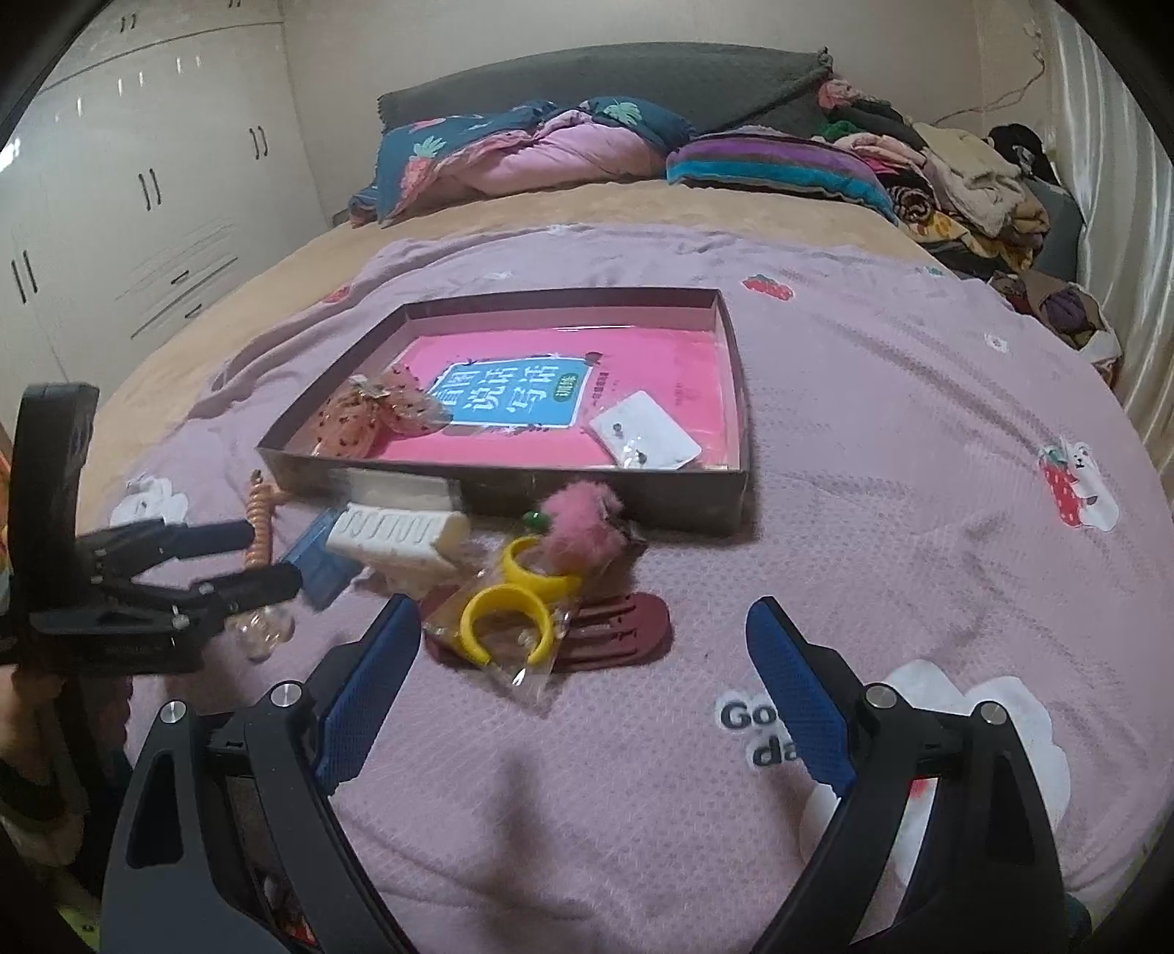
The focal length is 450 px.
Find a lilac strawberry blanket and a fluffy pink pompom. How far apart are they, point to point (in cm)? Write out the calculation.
Lilac strawberry blanket: at (960, 518), depth: about 18.7 cm
Fluffy pink pompom: at (580, 541), depth: about 17.9 cm
Gap in the image plane: about 21.3 cm
Depth gap = 18.7 - 17.9 = 0.8 cm
Distance = sqrt(gap in the image plane^2 + depth gap^2) = sqrt(21.3^2 + 0.8^2) = 21.3 cm
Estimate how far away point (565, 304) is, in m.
0.379
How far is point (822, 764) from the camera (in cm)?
6.5
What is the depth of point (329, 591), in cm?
20.5
